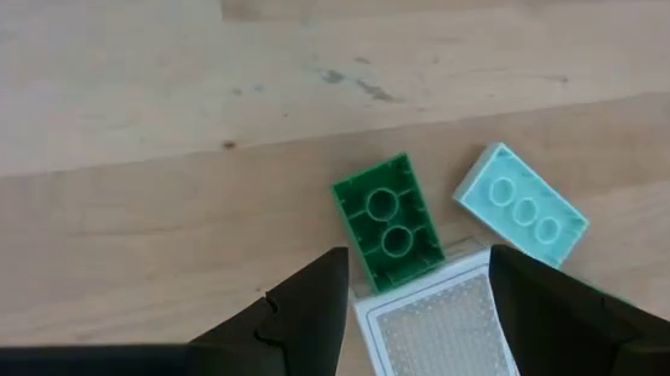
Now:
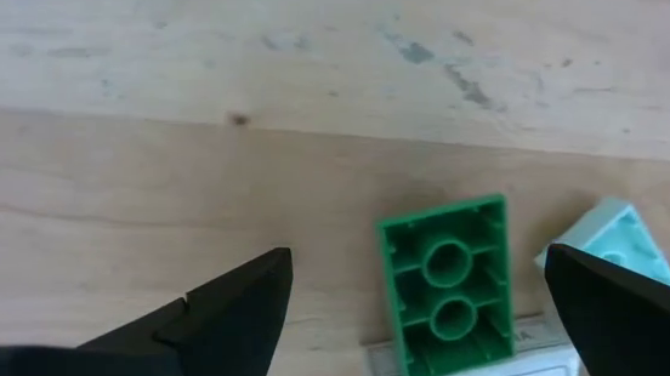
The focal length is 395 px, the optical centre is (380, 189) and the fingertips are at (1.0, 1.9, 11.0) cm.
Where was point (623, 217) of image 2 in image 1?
[499, 152]
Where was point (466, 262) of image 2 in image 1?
[395, 201]
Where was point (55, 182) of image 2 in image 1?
[117, 210]
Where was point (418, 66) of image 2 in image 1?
[336, 85]
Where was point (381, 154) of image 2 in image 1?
[326, 146]
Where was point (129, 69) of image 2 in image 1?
[151, 126]
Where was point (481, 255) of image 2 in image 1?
[405, 195]
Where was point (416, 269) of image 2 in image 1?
[364, 213]
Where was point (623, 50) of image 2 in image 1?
[473, 44]
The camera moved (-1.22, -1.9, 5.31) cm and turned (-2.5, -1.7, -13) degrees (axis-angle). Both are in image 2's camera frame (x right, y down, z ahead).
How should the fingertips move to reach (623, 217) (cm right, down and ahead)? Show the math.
Same point in image 1: (499, 152)
Lens distortion: small
Corrected for the turn = (499, 152) rotated by (2.5, 1.7, 13) degrees = (520, 164)
Disparity in x = 520 - 623 = -103 px
Pixels from centre = 520 - 380 = 140 px
Depth = (focal length * move right - pixels from centre * move ahead) / disparity = (395 * (-1.22) - 140 * 5.31) / (-103) = (-481.9 - 743.4) / (-103) = -1225.3 / (-103) = 11.9 cm
Right of the camera = (x - centre x) * depth / focal length = (623 - 380) * 11.9 / 395 = 7.3 cm
Down from the camera = (y - centre y) * depth / focal length = (217 - 189) * 11.9 / 395 = 0.8 cm
Offset = (right, down, depth) - fingertips = (7.3, 0.8, 11.9) - (1.0, 1.9, 11.0) = (6.3, -1.1, 0.9) cm
Is that point where the fingertips would close? no
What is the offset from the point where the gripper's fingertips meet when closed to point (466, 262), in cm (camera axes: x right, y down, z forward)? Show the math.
Same point in image 1: (395, 201)
Lens distortion: small
Corrected for the turn = (395, 201) rotated by (2.5, 1.7, 13) degrees = (406, 188)
Disparity in y = 188 - 262 = -74 px
Pixels from centre = 188 - 189 = -1 px
Depth = (focal length * move down - pixels from centre * move ahead) / disparity = (395 * (-1.9) - (-1) * 5.31) / (-74) = (-750.5 - (-5.31)) / (-74) = -745.19 / (-74) = 10.1 cm
Right of the camera = (x - centre x) * depth / focal length = (466 - 380) * 10.1 / 395 = 2.2 cm
Down from the camera = (y - centre y) * depth / focal length = (262 - 189) * 10.1 / 395 = 1.9 cm
Offset = (right, down, depth) - fingertips = (2.2, 1.9, 10.1) - (1.0, 1.9, 11.0) = (1.2, 0.0, -0.9) cm
Is that point where the fingertips would close? yes
